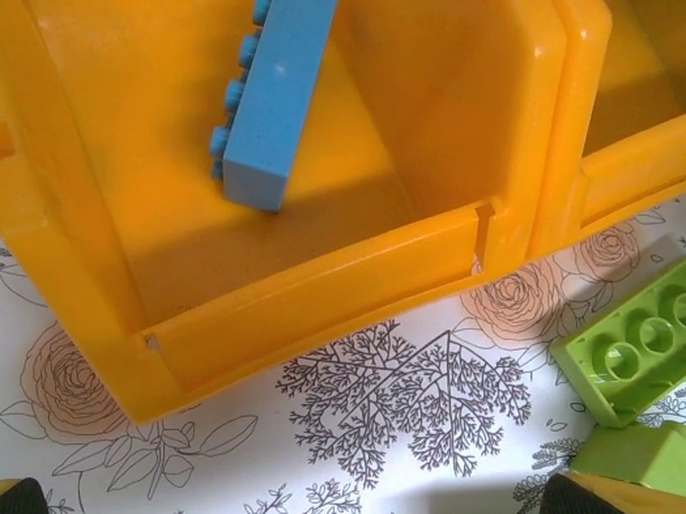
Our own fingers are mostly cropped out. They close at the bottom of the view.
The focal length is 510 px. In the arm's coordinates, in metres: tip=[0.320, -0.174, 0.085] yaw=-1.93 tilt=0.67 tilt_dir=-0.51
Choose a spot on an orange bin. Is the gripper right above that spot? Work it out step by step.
Orange bin: at (482, 131)
Where the gripper would land: (265, 469)
Gap right in the image ≈ 0.053 m
Gap up in the image ≈ 0.086 m
Image right, in the arm's axes = (cos(yaw), sin(yaw)) = (cos(-1.93), sin(-1.93)) = (-0.352, -0.936)
Image up, in the arm's axes = (-sin(yaw), cos(yaw)) = (0.936, -0.352)
Move = gap right × image right + gap up × image up = 0.053 × (-0.352, -0.936) + 0.086 × (0.936, -0.352) = (0.062, -0.080) m
Goal = tip + move = (0.320, -0.174) + (0.062, -0.080) = (0.382, -0.254) m
Distance to move = √(0.062² + (-0.080)²) = 0.101 m
Lined up (within 0.02 m)? 0.101 ≥ 0.02, so no
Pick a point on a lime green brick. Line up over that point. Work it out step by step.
Lime green brick: at (625, 360)
Where the gripper would land: (265, 469)
Gap right in the image ≈ 0.119 m
Gap up in the image ≈ 0.032 m
Image right, in the arm's axes = (cos(yaw), sin(yaw)) = (cos(-1.93), sin(-1.93)) = (-0.352, -0.936)
Image up, in the arm's axes = (-sin(yaw), cos(yaw)) = (0.936, -0.352)
Move = gap right × image right + gap up × image up = 0.119 × (-0.352, -0.936) + 0.032 × (0.936, -0.352) = (-0.012, -0.123) m
Goal = tip + move = (0.320, -0.174) + (-0.012, -0.123) = (0.308, -0.297) m
Distance to move = √((-0.012)² + (-0.123)²) = 0.124 m
Lined up already (within 0.02 m)? 0.124 ≥ 0.02, so no
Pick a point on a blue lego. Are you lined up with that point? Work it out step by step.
Blue lego: at (254, 149)
Where the gripper would land: (265, 469)
Gap right in the image ≈ -0.005 m
Gap up in the image ≈ 0.090 m
Image right, in the arm's axes = (cos(yaw), sin(yaw)) = (cos(-1.93), sin(-1.93)) = (-0.352, -0.936)
Image up, in the arm's axes = (-sin(yaw), cos(yaw)) = (0.936, -0.352)
Move = gap right × image right + gap up × image up = -0.005 × (-0.352, -0.936) + 0.090 × (0.936, -0.352) = (0.086, -0.027) m
Goal = tip + move = (0.320, -0.174) + (0.086, -0.027) = (0.406, -0.201) m
Distance to move = √(0.086² + (-0.027)²) = 0.090 m
Lined up (within 0.02 m)? 0.090 ≥ 0.02, so no
